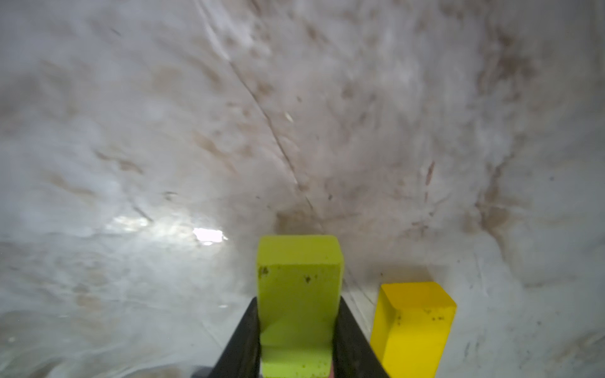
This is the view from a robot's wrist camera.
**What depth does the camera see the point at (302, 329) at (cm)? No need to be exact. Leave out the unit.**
8

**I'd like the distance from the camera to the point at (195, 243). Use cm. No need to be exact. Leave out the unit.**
9

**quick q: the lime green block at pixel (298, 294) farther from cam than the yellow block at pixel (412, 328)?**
nope

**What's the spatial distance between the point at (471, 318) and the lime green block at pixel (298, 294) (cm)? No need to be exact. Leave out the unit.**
11

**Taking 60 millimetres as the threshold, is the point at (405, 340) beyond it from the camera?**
yep

